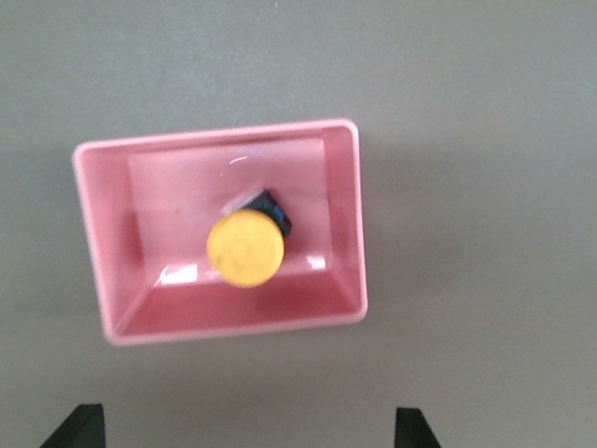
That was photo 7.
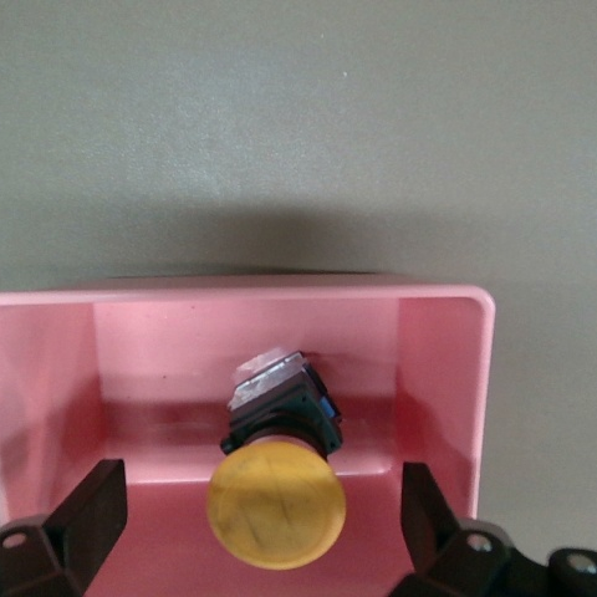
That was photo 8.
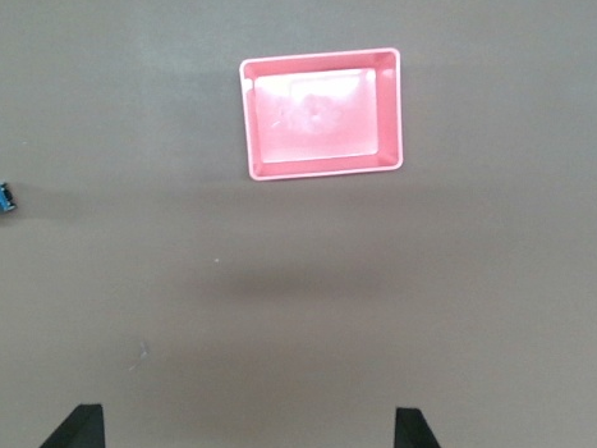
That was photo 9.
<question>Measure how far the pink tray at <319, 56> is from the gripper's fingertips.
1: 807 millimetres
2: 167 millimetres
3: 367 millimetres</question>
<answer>3: 367 millimetres</answer>
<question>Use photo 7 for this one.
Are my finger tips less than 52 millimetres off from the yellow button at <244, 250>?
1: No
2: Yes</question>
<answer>1: No</answer>
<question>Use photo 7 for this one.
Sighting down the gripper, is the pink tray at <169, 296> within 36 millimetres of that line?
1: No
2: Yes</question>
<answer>1: No</answer>
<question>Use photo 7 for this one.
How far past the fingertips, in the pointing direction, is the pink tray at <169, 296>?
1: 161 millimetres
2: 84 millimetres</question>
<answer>1: 161 millimetres</answer>
